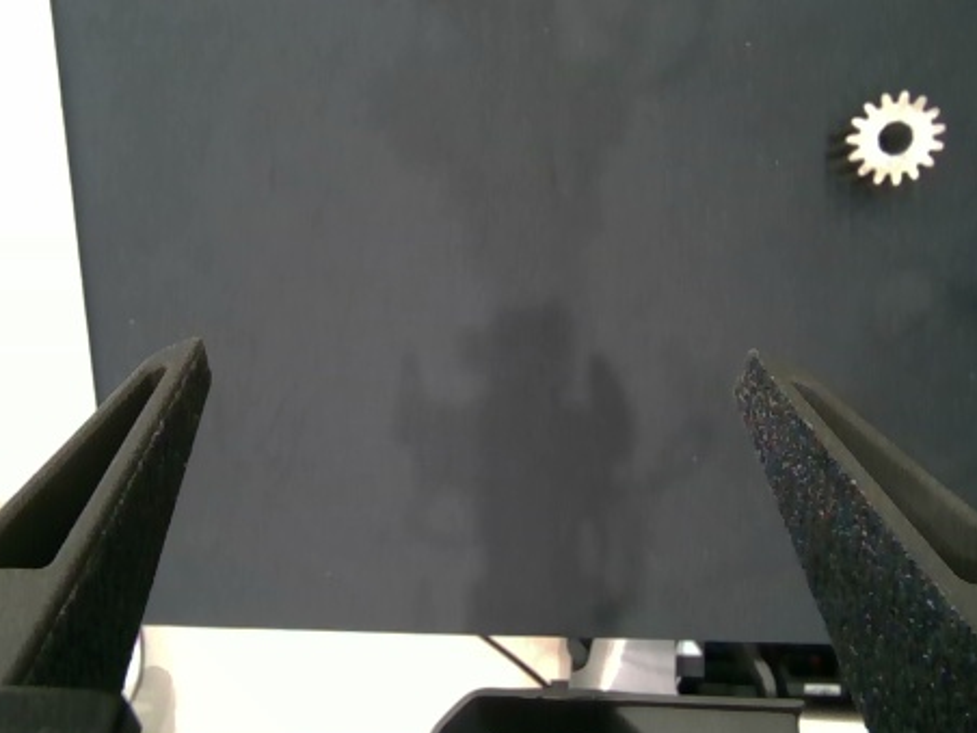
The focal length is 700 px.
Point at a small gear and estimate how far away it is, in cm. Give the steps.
Location: (893, 141)
Opposite edges: (866, 114), (926, 166)
Span in pixels = sqrt((926 - 866)**2 + (166 - 114)**2) = 79 px
True span ~ 3.8 cm
Depth = focal length * true span / span in pixels = 700 * 3.8 / 79 = 33.7 cm
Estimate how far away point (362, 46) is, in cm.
38.6
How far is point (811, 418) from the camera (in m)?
0.104
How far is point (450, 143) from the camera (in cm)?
38.6
